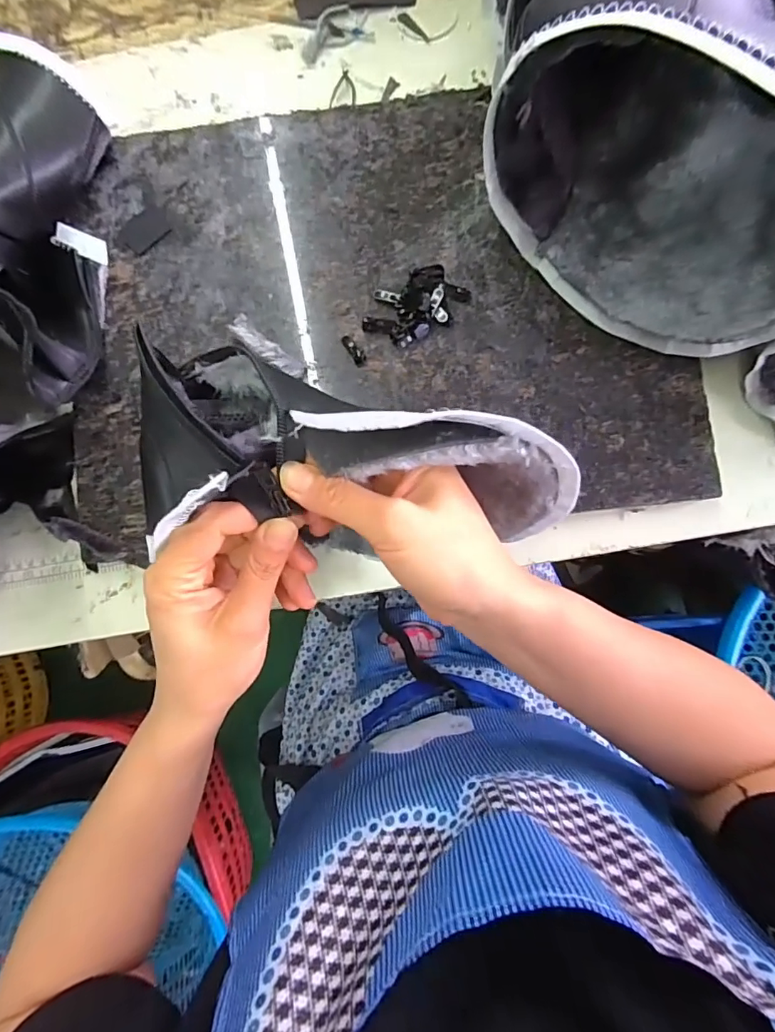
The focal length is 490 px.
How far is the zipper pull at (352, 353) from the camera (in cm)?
38.9
